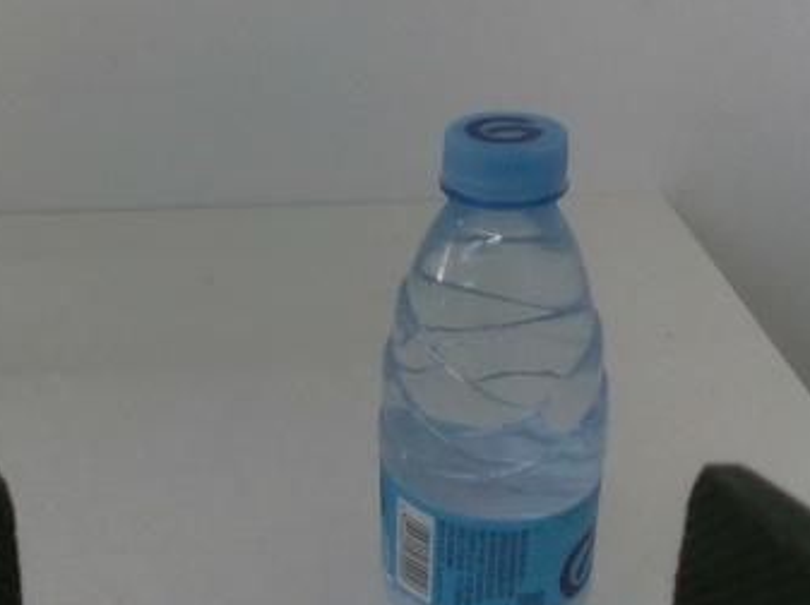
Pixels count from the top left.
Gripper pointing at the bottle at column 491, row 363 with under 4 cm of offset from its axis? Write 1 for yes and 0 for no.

0

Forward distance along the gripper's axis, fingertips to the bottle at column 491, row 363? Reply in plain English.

Along the gripper's pointing direction, the bottle at column 491, row 363 lies ahead of the fingertips by 14.9 cm.

